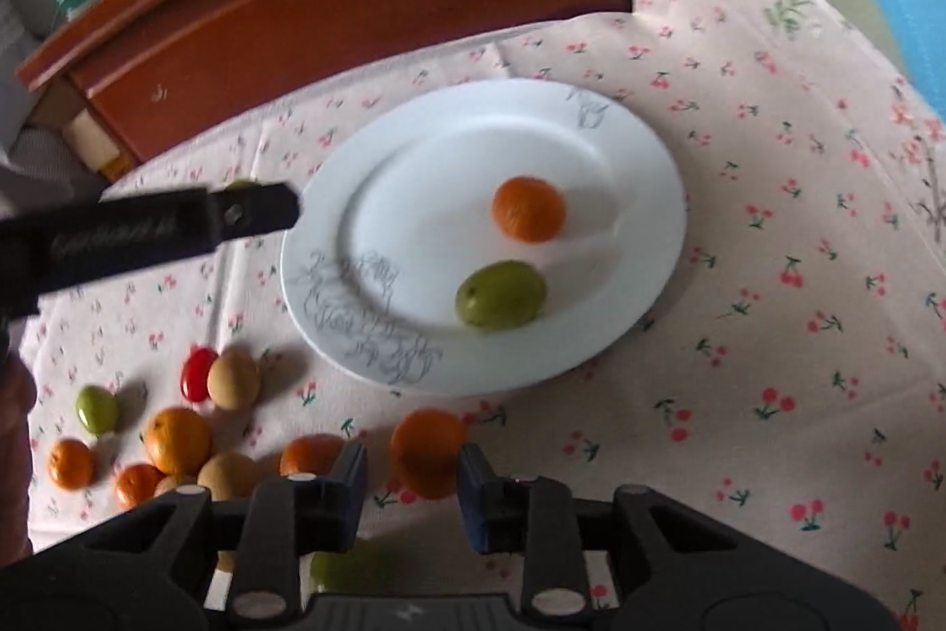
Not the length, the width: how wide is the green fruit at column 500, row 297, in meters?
0.036
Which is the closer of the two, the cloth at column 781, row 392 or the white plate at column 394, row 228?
cloth
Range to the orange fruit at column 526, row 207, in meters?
0.210
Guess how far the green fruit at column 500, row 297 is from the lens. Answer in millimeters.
195
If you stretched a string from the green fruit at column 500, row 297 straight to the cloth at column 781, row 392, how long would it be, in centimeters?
12.1
